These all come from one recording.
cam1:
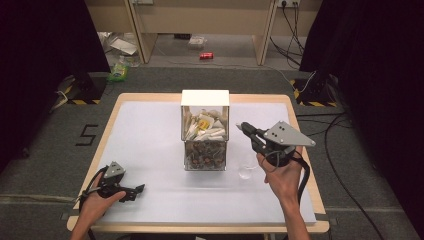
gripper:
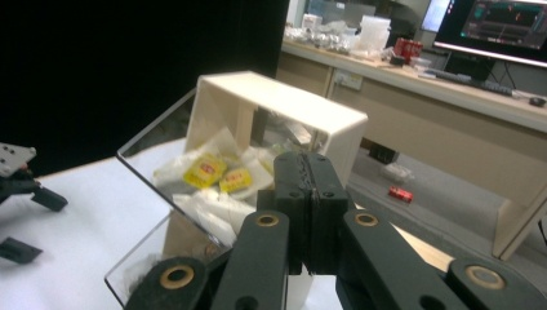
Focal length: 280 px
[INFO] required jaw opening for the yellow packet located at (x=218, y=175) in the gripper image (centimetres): 3.1
